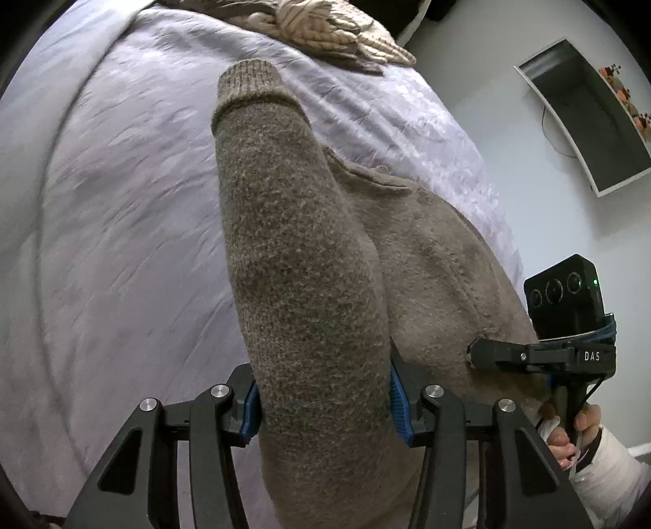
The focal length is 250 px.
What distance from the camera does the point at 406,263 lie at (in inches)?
5.97

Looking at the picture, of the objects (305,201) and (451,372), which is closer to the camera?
(305,201)

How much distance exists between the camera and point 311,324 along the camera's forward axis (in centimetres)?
8.4

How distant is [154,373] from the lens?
5.75 inches

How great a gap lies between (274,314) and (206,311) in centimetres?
11.8

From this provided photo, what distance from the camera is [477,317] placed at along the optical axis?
0.440 feet

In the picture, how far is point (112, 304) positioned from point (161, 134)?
0.165 metres

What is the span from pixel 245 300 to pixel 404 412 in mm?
68

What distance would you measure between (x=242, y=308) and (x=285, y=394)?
0.036 meters

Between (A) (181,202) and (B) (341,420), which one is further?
(A) (181,202)

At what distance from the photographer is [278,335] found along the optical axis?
84 millimetres

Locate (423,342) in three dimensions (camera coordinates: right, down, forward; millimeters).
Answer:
(54, 36, 131)

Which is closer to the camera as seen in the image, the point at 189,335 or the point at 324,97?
the point at 189,335

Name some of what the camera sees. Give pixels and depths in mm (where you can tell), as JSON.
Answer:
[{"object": "ribbed cuff", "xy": [248, 81]}, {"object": "fuzzy taupe sweater", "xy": [301, 260], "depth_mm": 86}, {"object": "pale lavender bedspread", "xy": [114, 227], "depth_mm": 151}, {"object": "beige cable-knit garment", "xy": [325, 24]}]

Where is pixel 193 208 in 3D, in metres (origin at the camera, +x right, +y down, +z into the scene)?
(-0.112, -0.058, 0.187)

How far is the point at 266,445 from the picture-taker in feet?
0.281

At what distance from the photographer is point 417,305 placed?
0.460ft

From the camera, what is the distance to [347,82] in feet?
1.040
